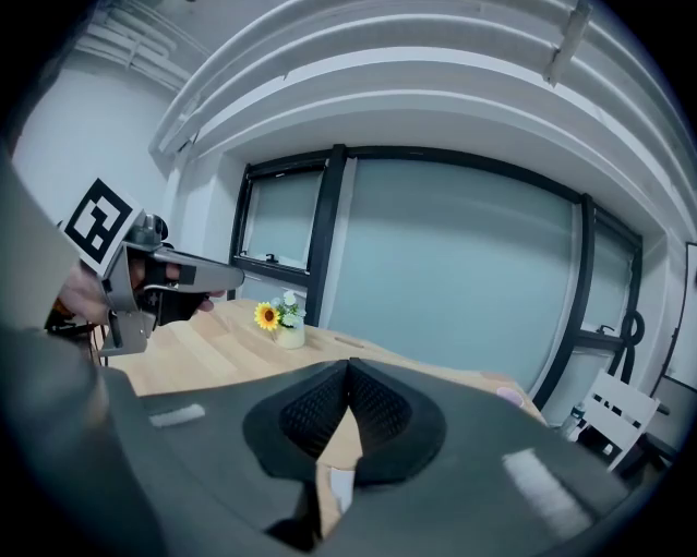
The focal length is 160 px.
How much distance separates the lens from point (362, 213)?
94.8 cm

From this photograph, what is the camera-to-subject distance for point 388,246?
0.91 meters

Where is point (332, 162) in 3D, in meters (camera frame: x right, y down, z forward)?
(-0.102, -0.713, 0.886)

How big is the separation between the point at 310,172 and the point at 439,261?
1.02 metres

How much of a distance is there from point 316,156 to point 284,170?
10.99 inches

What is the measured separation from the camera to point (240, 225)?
1.24 metres

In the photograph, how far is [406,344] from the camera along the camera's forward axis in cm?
90.6

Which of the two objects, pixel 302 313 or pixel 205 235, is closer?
pixel 302 313

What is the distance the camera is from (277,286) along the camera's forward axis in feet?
3.87

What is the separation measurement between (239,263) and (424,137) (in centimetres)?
158.2

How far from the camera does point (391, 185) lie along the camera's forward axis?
34.29 inches

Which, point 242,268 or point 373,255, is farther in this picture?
point 242,268

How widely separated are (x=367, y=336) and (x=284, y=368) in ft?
2.17

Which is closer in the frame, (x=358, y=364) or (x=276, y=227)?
(x=358, y=364)

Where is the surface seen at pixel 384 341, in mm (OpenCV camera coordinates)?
(220, 388, 954)

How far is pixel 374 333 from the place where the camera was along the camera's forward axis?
97.2 centimetres

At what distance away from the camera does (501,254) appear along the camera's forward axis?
2.256ft

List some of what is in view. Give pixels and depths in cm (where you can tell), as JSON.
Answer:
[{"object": "vase", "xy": [289, 338], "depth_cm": 50.0}, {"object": "glass wall", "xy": [457, 271]}]
